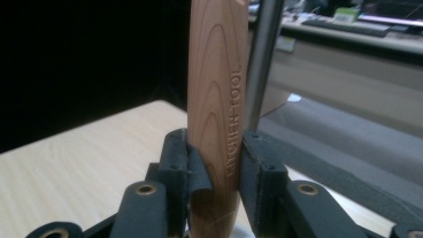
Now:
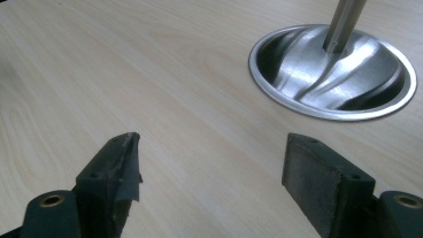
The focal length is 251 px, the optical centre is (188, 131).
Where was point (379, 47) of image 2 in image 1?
out of view
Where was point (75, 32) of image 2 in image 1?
[41, 206]
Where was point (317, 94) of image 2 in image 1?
out of view
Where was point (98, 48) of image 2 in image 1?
hidden
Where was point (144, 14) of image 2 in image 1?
[99, 191]
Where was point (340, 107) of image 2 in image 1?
out of view
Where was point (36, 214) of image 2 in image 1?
on the gripper
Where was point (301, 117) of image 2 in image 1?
out of view
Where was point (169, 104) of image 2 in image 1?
out of view
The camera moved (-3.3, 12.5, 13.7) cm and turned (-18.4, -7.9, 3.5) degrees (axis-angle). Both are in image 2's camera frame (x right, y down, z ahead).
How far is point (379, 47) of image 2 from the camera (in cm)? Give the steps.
Match in image 1: out of view, so can't triangulate
Depth ≈ 24.3 cm
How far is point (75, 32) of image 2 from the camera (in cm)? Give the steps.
Match in image 1: (41, 206)
Lens distortion: small
Without the rotation = (41, 206) rotated by (18.4, 7.9, -3.5) degrees = (92, 128)
Disparity in y = 128 - 32 = 96 px
Pixels from centre = 128 - 131 = -3 px
Depth = (focal length * move down - pixels from centre * move ahead) / disparity = (251 * 12.5 - (-3) * 13.7) / 96 = (3137.5 - (-41.1)) / 96 = 3178.6 / 96 = 33.1 cm
